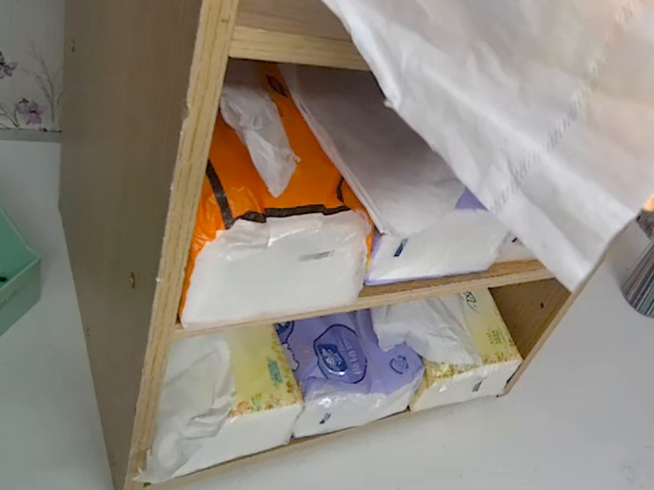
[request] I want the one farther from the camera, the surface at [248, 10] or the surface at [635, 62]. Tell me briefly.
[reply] The surface at [248, 10] is more distant.
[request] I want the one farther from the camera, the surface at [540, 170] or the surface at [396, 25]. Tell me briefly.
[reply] The surface at [396, 25] is more distant.
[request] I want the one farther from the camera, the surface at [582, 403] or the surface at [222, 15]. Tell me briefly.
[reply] The surface at [582, 403] is more distant.
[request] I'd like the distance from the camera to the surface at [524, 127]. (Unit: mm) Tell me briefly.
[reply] I'd say 178 mm.
